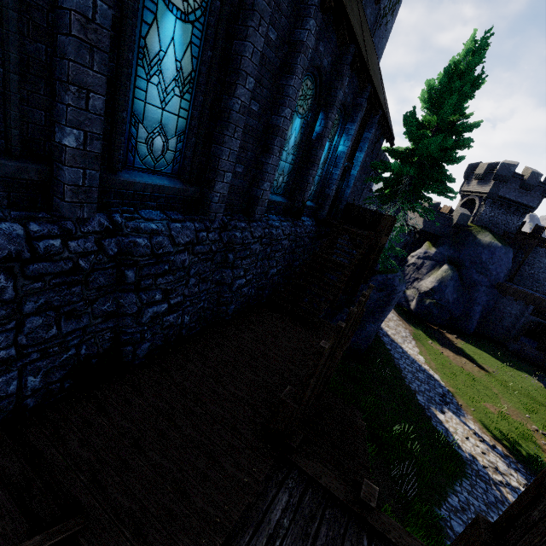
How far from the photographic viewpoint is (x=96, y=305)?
4.64 m

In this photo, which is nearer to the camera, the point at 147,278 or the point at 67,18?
the point at 67,18

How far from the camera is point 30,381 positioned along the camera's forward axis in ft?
13.1

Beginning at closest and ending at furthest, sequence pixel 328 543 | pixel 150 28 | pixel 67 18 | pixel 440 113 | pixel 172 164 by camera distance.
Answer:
pixel 67 18, pixel 328 543, pixel 150 28, pixel 172 164, pixel 440 113

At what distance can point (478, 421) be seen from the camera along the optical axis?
15.8 meters

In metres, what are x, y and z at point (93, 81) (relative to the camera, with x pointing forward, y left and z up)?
(3.47, 2.29, 2.44)

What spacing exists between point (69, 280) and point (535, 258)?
144 ft

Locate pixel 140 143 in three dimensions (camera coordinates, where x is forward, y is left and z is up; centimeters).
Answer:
(482, 234, 228)

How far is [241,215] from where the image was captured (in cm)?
806

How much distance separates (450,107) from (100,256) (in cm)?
1770

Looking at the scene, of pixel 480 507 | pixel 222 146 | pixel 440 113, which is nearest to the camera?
pixel 222 146

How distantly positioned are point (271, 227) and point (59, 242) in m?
6.25

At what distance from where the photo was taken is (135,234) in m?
4.89

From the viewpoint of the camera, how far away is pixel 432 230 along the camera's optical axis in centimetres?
3266

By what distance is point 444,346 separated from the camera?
24.1 meters

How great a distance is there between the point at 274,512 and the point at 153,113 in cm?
668

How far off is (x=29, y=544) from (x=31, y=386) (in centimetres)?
204

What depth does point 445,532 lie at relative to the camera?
870 centimetres

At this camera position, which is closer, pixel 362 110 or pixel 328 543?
pixel 328 543

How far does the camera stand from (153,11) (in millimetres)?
4156

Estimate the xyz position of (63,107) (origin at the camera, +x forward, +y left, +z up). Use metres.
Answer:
(3.45, 2.64, 2.08)

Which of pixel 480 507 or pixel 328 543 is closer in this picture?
pixel 328 543

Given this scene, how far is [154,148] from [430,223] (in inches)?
1377
